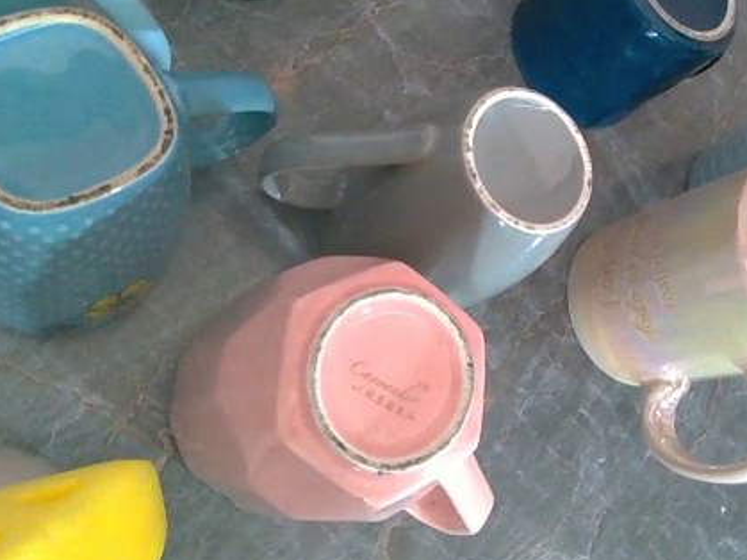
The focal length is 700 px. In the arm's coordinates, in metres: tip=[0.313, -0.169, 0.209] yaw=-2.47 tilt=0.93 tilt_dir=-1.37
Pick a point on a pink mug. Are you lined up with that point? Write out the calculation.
Pink mug: pixel (328, 393)
Where the gripper would land if lowered straight down: (274, 473)
Error right in the image ≈ 0.008 m
Error up in the image ≈ 0.019 m
Image right, in the arm's axes = (cos(yaw), sin(yaw)) = (cos(-2.47), sin(-2.47)) = (-0.783, -0.622)
Image up, in the arm's axes = (-sin(yaw), cos(yaw)) = (0.622, -0.783)
Move = error right · image right + error up · image up = 0.008 · (-0.783, -0.622) + 0.019 · (0.622, -0.783) = (0.006, -0.020) m
Target = tip + move = (0.313, -0.169) + (0.006, -0.020) = (0.319, -0.189) m
Length of the move = √(0.006² + (-0.020)²) = 0.021 m
Lined up (within 0.02 m)? 0.021 ≥ 0.02, so no
